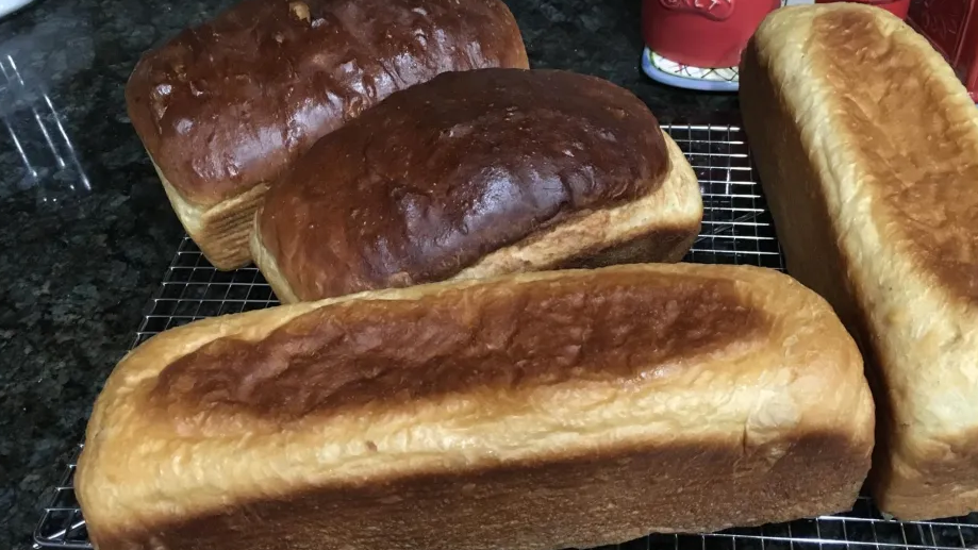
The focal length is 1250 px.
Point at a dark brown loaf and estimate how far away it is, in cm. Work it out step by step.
Pixel: (470, 427)
Opposite edges: (77, 473), (859, 380)
Apparent size = sqrt((859 - 77)^2 + (473 - 380)^2) = 788 px
Actual size ≈ 34.3 cm
Distance from the camera = focal length * actual size / apparent size = 1250 * 34.3 / 788 = 54.4 cm
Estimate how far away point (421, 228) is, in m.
0.597
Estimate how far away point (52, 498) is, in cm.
59.8
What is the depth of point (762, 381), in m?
0.535
